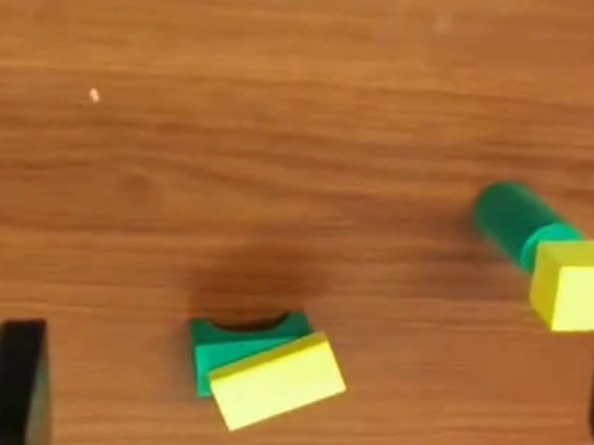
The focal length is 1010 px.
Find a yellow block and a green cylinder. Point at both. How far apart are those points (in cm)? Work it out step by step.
Yellow block: pixel (288, 378), depth ≈ 50.7 cm
Green cylinder: pixel (520, 223), depth ≈ 47.3 cm
Gap across the image ≈ 13.0 cm
Depth gap = 50.7 − 47.3 = 3.4 cm
Straight-line distance = √(gap across the image² + depth gap²) = √(13.0² + 3.4²) = 13.4 cm
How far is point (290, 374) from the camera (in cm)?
50.5
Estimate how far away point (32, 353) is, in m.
0.141
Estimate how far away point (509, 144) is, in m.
0.496
